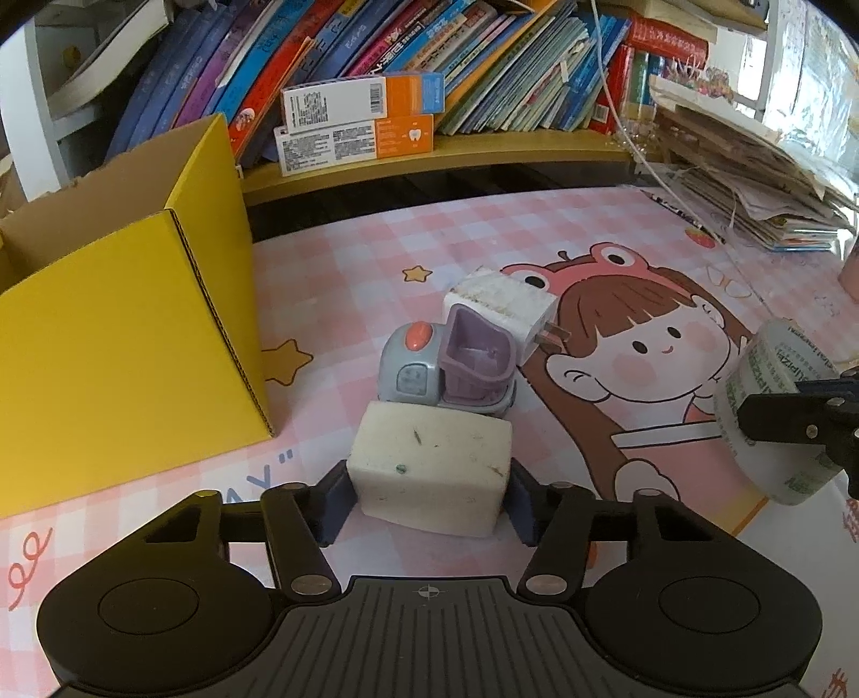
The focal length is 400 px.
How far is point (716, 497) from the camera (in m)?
0.152
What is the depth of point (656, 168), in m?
0.402
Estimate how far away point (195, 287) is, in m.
0.111
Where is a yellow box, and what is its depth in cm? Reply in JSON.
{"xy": [132, 357], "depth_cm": 11.5}
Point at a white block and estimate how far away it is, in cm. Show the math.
Position in the image: (428, 469)
Edges: (351, 452), (507, 483)
Size in pixels = √((507 - 351)² + (483 - 452)²) = 159 px
True size ≈ 5.1 cm
Depth = focal length · true size / size in pixels = 400 · 5.1 / 159 = 12.8 cm
